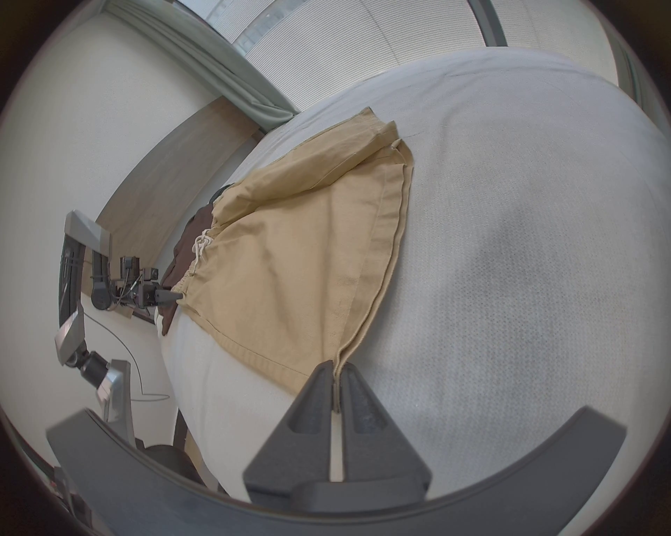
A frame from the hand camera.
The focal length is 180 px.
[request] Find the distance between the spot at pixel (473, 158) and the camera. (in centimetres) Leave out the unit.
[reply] 11.8
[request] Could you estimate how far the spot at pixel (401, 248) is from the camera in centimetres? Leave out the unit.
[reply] 12.1
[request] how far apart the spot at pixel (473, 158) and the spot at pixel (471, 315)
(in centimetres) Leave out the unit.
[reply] 13.6
